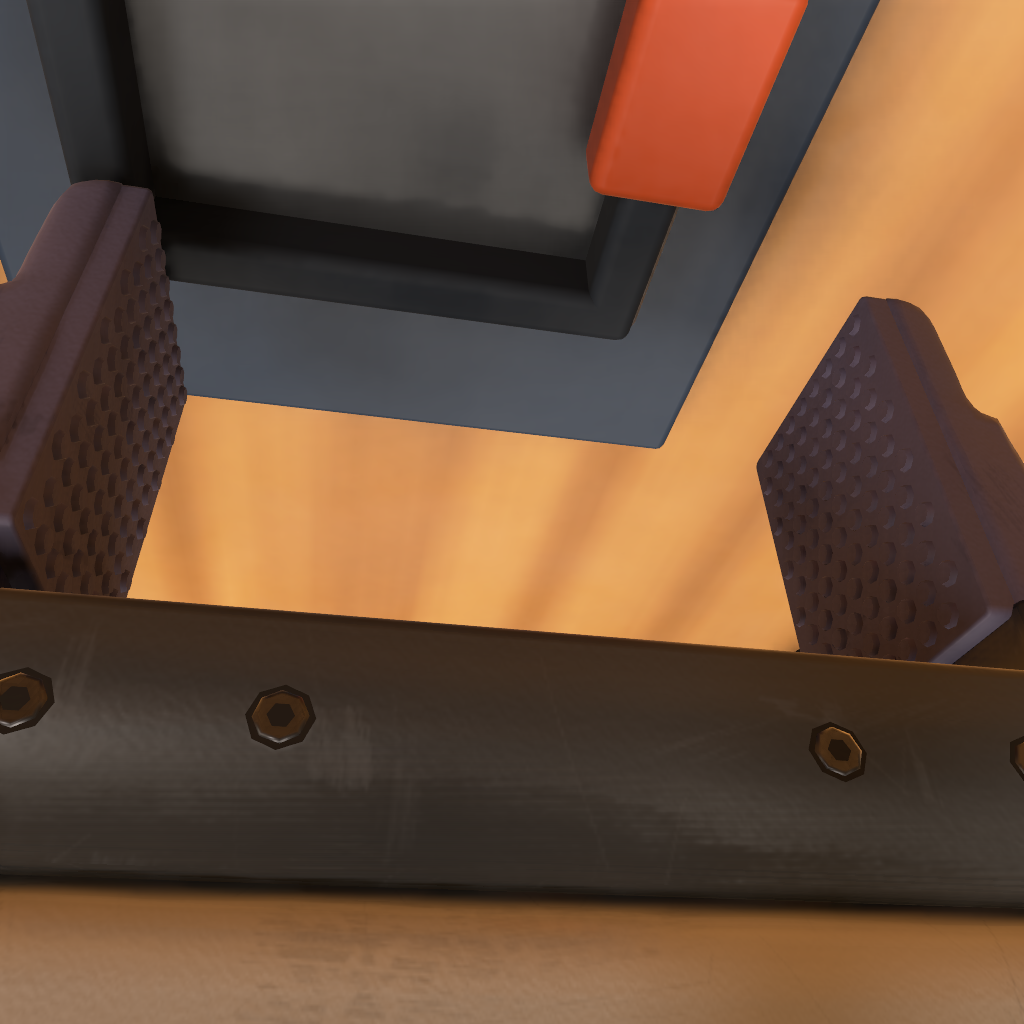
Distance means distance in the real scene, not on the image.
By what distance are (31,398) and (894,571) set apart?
0.325 feet

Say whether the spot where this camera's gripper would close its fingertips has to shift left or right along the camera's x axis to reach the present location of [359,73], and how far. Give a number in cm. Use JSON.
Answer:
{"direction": "left", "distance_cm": 1.8}

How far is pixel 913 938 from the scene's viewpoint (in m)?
0.061

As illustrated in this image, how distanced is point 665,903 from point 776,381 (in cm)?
14.7

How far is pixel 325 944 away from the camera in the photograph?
5.4cm

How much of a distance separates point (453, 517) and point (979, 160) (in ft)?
0.453

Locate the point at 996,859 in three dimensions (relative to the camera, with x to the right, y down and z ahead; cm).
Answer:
(3.7, 2.6, 6.6)

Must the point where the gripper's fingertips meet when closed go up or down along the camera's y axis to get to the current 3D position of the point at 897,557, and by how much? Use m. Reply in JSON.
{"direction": "down", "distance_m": 0.030}

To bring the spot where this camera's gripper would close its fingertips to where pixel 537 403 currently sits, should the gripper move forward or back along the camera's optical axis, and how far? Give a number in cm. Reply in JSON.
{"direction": "forward", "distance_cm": 5.0}

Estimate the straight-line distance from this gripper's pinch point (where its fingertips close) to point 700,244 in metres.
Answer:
0.044

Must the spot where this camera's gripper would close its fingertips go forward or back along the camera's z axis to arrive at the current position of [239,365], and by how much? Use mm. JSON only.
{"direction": "forward", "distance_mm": 40}

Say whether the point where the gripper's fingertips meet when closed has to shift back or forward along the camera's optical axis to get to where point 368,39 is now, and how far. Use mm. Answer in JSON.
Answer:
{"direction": "back", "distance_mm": 25}

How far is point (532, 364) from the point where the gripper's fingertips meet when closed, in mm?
41

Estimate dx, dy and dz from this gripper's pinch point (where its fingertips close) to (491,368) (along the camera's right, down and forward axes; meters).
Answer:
(-0.003, -0.004, 0.042)

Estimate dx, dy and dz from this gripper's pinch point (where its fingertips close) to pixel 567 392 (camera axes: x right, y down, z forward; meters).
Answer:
(0.012, 0.000, 0.047)

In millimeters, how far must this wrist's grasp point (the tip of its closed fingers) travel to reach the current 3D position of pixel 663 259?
40

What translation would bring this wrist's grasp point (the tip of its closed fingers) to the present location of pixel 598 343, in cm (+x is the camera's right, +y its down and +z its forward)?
(1.8, -0.8, 3.7)

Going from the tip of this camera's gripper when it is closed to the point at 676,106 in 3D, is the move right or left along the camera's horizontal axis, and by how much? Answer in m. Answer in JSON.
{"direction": "right", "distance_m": 0.020}

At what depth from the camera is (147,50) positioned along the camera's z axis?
0.105 meters

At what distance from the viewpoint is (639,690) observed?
6.9cm
